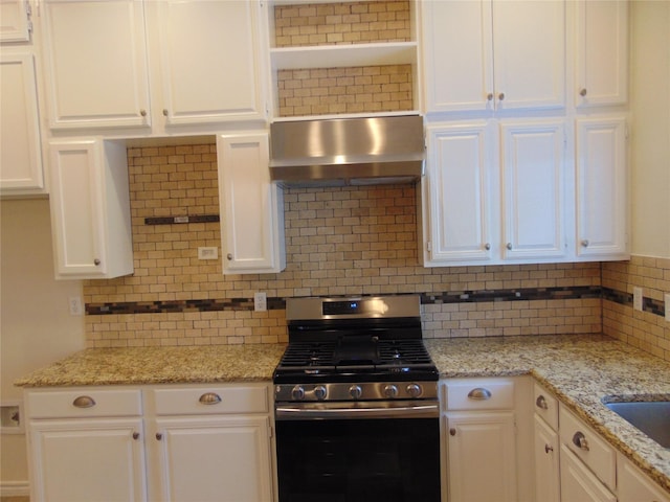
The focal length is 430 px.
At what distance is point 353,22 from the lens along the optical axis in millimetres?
2445

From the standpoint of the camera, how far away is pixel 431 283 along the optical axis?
99.0 inches

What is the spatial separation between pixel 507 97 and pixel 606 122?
507mm

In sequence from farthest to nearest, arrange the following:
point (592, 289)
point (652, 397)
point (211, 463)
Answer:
point (592, 289)
point (211, 463)
point (652, 397)

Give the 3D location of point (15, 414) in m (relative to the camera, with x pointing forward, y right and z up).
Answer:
(2.64, -1.99, -1.02)

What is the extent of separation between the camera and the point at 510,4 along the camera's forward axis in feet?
6.93

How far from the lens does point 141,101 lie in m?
2.19

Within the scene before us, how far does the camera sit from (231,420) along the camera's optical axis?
6.64 feet

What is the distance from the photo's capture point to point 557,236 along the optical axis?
2166 millimetres

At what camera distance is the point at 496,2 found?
212 cm

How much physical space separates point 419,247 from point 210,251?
48.1 inches

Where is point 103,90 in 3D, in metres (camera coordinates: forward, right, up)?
(2.18, -1.19, 0.82)

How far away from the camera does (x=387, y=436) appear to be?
1908 mm

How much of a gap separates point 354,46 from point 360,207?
0.86 meters

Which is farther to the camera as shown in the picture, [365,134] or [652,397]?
[365,134]

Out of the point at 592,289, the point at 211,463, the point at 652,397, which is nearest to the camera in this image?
the point at 652,397

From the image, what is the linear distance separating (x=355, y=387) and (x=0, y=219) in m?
2.36

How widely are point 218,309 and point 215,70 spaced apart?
133cm

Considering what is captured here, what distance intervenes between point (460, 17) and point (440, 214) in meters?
0.99

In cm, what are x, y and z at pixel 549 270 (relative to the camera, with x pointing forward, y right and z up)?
(248, 125, -11)

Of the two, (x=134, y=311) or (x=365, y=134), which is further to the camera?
(x=134, y=311)

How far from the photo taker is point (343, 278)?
8.27ft

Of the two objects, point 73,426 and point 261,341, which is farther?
point 261,341
